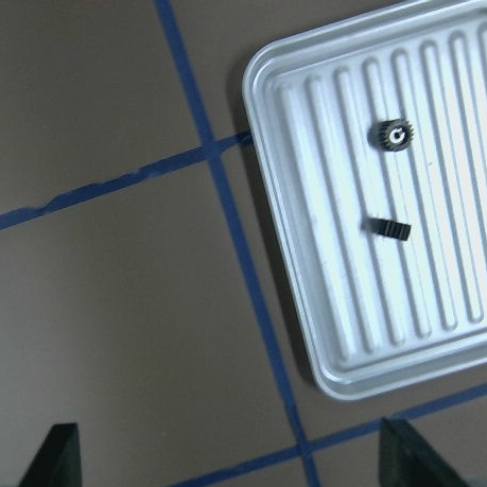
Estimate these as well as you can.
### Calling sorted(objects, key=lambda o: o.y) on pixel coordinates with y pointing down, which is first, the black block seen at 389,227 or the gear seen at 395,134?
The gear

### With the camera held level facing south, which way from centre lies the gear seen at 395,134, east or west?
West

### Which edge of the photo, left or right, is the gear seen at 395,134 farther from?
Left

